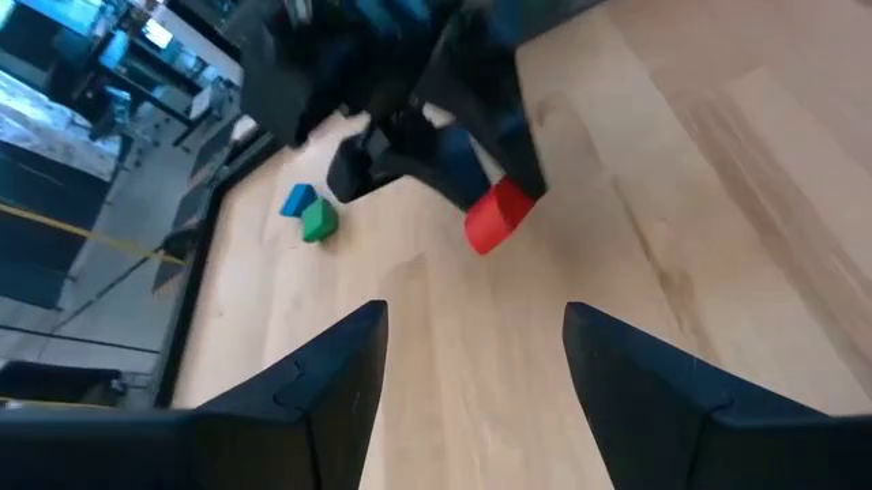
[request] From the camera's view, which side of the green block at pixel column 319, row 215 should I push, right or left, to slide it toward the red block at pixel column 495, row 217?
[reply] left
[request] If we keep only the pixel columns to the left of the green block at pixel column 319, row 215's center, is the red block at pixel column 495, row 217's center kept?
[reply] no
